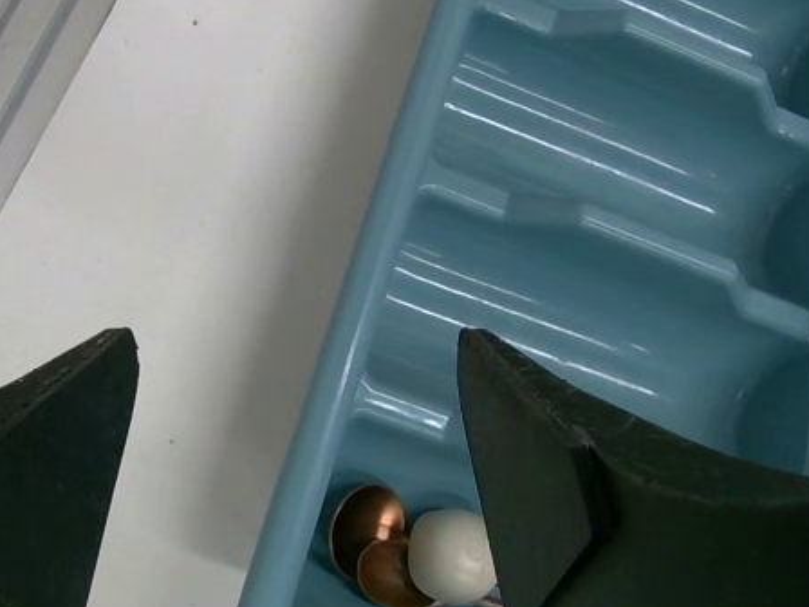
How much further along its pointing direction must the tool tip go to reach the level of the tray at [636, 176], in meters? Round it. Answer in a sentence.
Along where the gripper points, the separation between its tips and the tray at [636, 176] is 0.24m.
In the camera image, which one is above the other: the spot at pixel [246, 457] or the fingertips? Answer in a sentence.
The fingertips appear above the spot at pixel [246, 457] in the camera image.
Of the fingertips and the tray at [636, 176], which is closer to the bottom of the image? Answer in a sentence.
The fingertips are closer to the bottom edge than the tray at [636, 176].
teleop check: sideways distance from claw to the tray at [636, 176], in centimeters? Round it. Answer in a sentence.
The off-center distance of the tray at [636, 176] from the gripper centerline is 21cm right.
